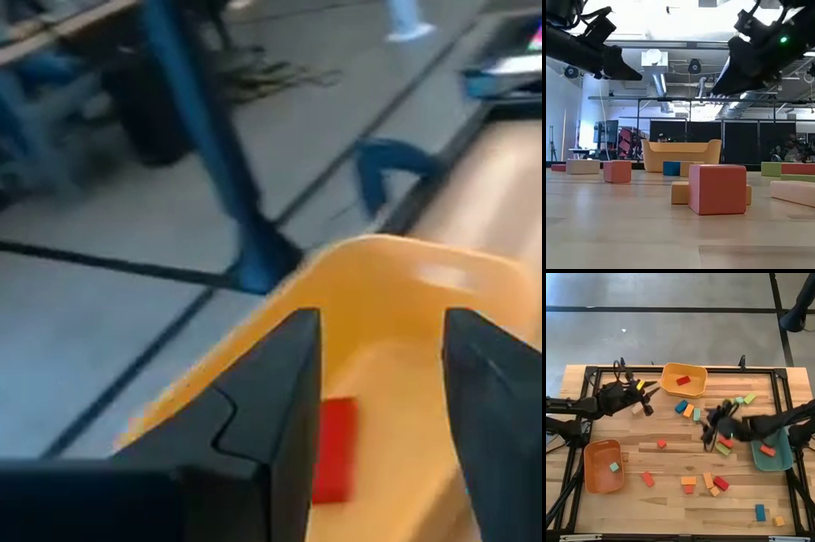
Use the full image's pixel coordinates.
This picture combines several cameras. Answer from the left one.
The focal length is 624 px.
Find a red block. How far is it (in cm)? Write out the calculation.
Pixel: (331, 449)
Edges: (333, 502), (340, 397)
Size in pixels = √((340 − 333)² + (502 − 397)²) = 105 px
Real size ≈ 6.1 cm
Distance = focal length × real size ÷ size in pixels = 624 × 6.1 ÷ 105 = 36.3 cm
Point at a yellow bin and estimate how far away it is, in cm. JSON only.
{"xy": [366, 331], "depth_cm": 41.0}
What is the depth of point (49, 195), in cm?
360.2
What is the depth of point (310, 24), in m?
4.891
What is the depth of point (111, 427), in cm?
178.1
